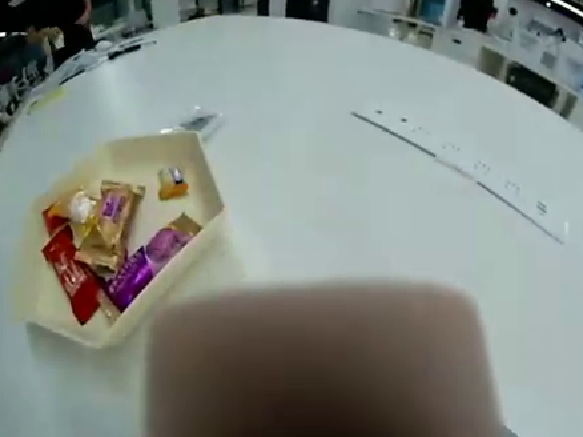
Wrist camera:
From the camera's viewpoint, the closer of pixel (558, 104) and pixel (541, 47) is pixel (541, 47).
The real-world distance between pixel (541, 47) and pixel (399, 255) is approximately 2134 millimeters.
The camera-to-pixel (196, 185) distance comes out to 218 millimeters.
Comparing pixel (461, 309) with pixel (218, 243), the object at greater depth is pixel (218, 243).
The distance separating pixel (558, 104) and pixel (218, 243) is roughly 3039 millimeters.
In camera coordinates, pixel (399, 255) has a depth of 185 millimeters.
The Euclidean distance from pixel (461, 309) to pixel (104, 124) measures 488 millimeters.
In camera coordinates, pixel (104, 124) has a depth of 354 millimeters.
